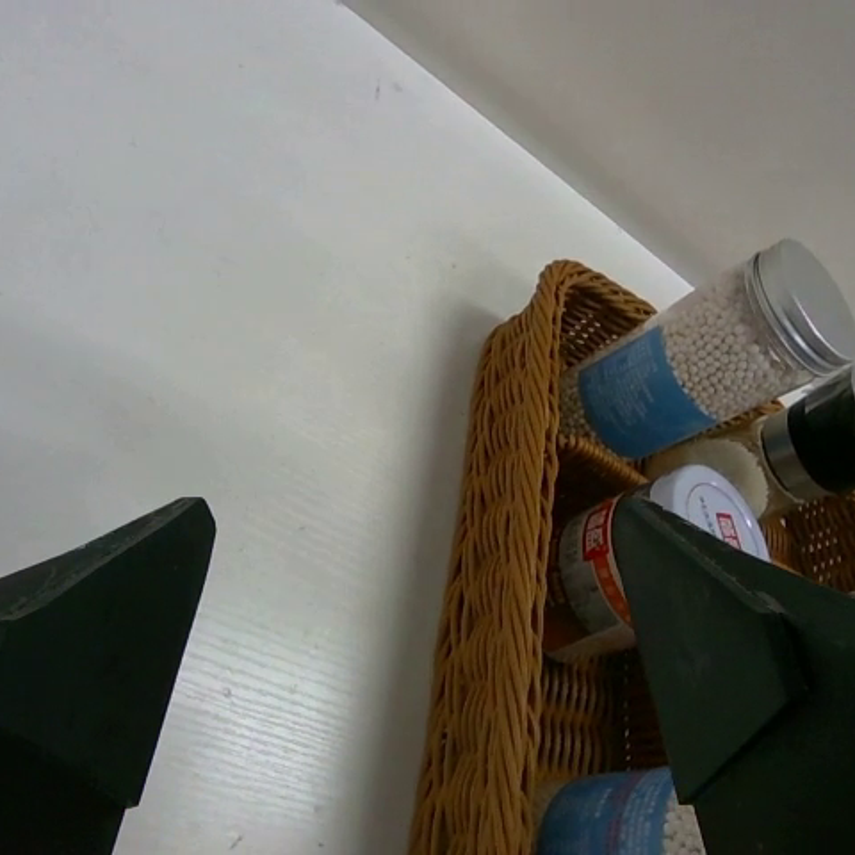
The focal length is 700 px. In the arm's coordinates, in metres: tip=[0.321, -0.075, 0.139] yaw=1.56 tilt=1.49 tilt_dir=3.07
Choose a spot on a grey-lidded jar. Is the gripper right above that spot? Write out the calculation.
Grey-lidded jar: pixel (772, 328)
Spot straight below the gripper: (199, 654)
Error right in the image ≈ 0.152 m
Error up in the image ≈ 0.116 m
Image right, in the arm's axes = (cos(yaw), sin(yaw)) = (cos(1.56), sin(1.56)) = (0.011, 1.000)
Image up, in the arm's axes = (-sin(yaw), cos(yaw)) = (-1.000, 0.011)
Move = error right × image right + error up × image up = 0.152 × (0.011, 1.000) + 0.116 × (-1.000, 0.011) = (-0.114, 0.153) m
New position = tip + move = (0.321, -0.075) + (-0.114, 0.153) = (0.207, 0.078) m
Length of the move = √((-0.114)² + 0.153²) = 0.191 m
Lined up (within 0.02 m)? 0.191 ≥ 0.02, so no
